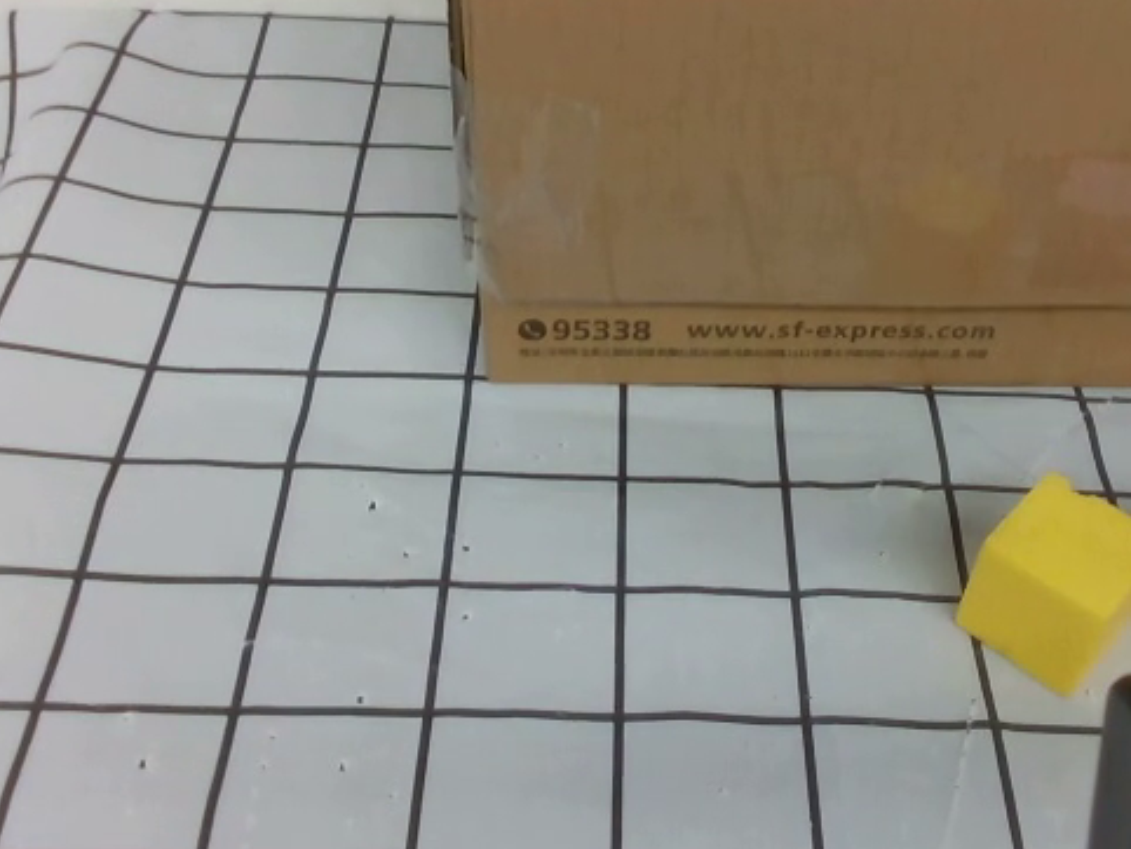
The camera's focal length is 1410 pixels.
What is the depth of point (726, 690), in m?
0.38
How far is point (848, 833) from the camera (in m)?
0.35
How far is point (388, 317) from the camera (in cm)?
47.6
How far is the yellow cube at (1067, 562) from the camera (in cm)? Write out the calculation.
Actual span ≈ 4.9 cm
Endpoints: (1006, 655), (1108, 503)
Span in pixels = √((1108 − 1006)² + (655 − 503)²) = 183 px
Distance = focal length × actual span / span in pixels = 1410 × 4.9 / 183 = 37.8 cm
